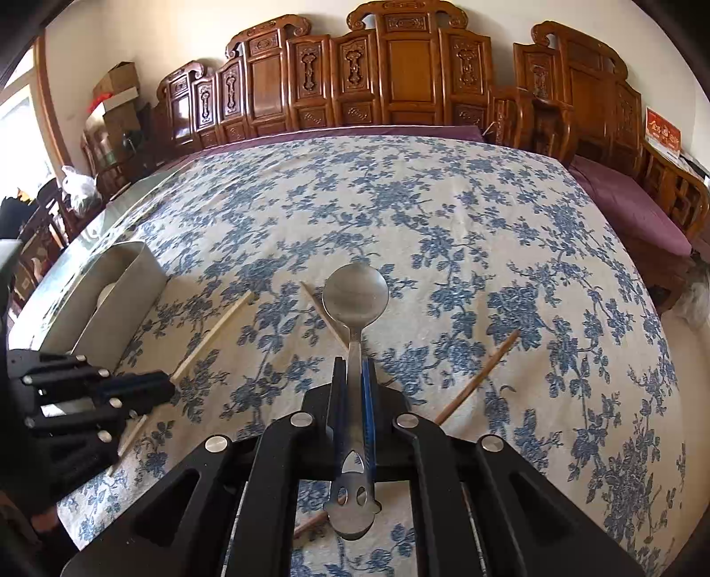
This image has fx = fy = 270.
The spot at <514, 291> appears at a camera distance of 20.0 cm.
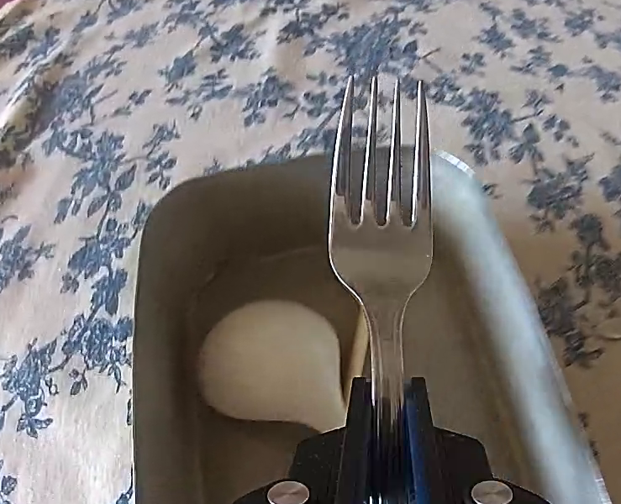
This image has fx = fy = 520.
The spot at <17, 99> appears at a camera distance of 35.0 cm.
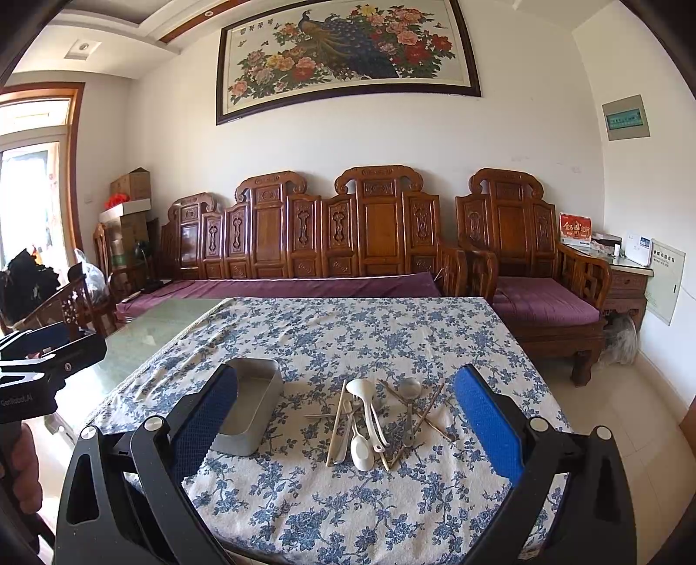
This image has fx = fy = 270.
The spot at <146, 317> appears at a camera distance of 88.6 cm.
